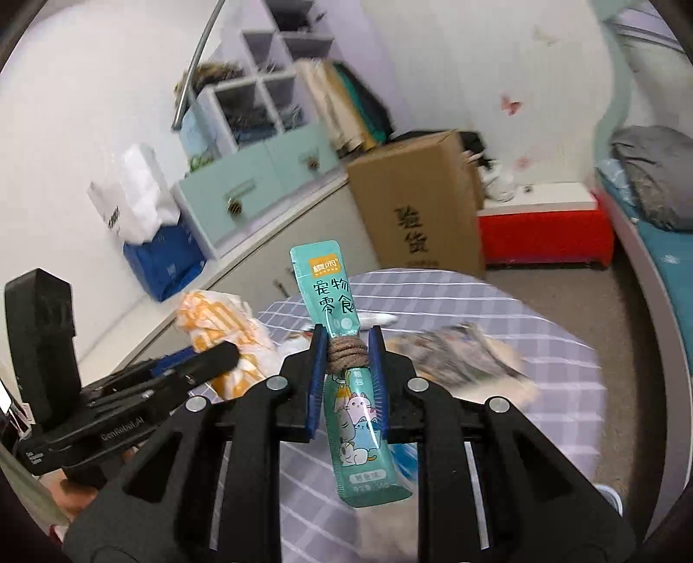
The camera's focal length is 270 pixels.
In this image, which is closer: the point at <174, 257> or the point at <564, 244>?
=> The point at <174, 257>
Depth estimate for the point at <334, 122>, please. Report lengths in centimetres.
=> 112.2 centimeters
Tell me the distance between the point at <348, 223> and the point at <328, 299>. Report lengths in centimetres.
=> 103.1 centimeters
Along the viewing direction, how far away is the point at <391, 257> (centimetres)?
=> 125.0 centimeters
Out of the point at <279, 291> and the point at <348, 223>, which one is the farther away?
=> The point at <348, 223>
Tell me the distance from the camera to the point at <328, 299>. Report lengths in centimetres.
=> 13.8 centimeters
What's the as-the-crow-flies distance from the point at <391, 257> to the point at <174, 257> (centimetres)?
=> 92.2 centimeters
